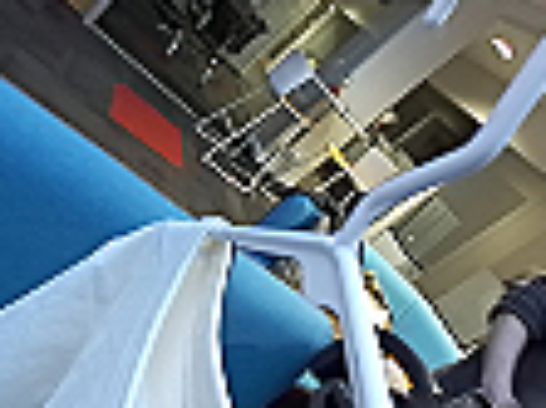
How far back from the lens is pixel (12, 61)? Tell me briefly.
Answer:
About 7.5 feet.
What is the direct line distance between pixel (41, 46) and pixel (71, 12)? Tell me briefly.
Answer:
roughly 2.8 feet
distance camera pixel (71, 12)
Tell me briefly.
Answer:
Depth: 10.8 feet.
